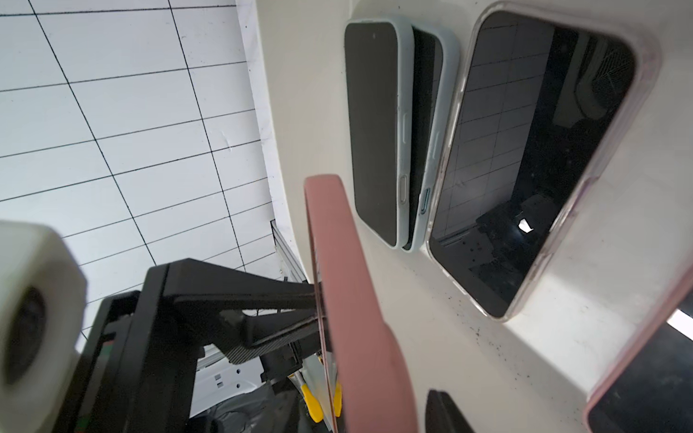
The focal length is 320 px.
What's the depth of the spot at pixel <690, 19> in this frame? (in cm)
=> 9.4 cm
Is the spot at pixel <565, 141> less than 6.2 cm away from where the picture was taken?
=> No
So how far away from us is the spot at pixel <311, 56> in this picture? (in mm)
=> 243 mm
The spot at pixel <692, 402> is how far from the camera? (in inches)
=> 4.2 in
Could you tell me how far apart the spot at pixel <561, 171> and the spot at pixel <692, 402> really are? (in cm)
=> 9.3 cm
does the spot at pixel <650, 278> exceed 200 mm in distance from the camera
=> No
